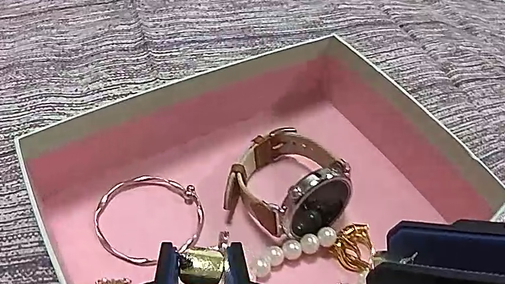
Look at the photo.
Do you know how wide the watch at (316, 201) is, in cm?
6.0
